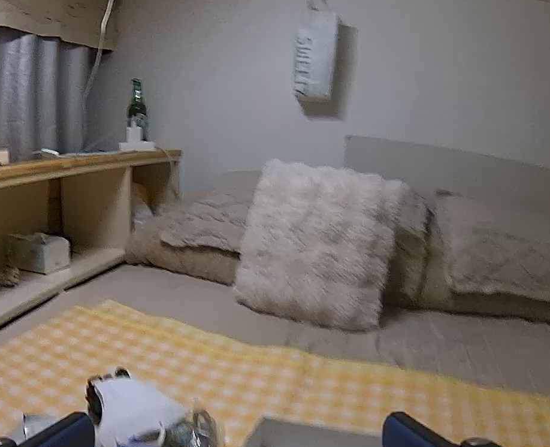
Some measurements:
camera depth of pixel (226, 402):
63.2 centimeters
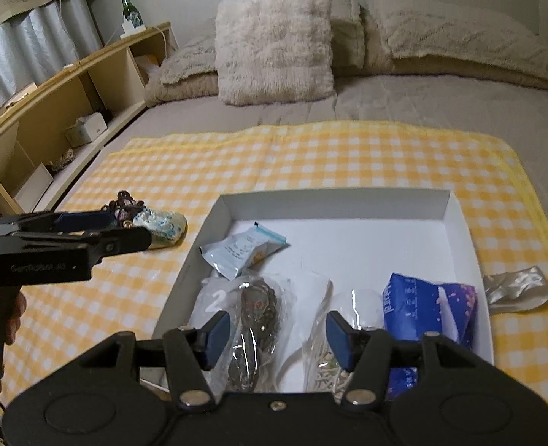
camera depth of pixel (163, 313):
27.5 centimeters
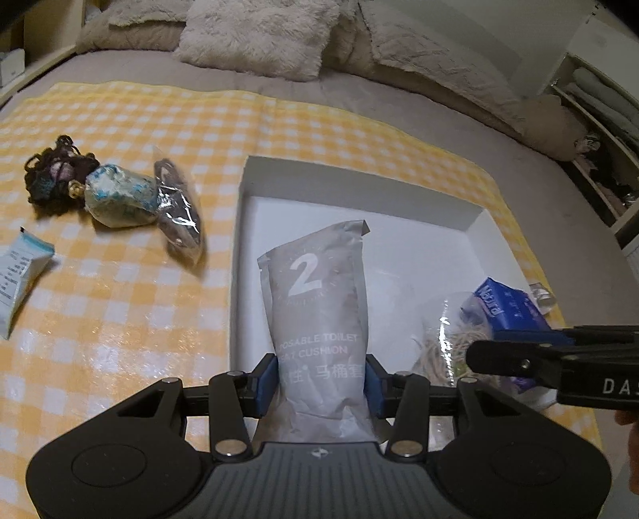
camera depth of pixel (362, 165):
40.1 centimeters
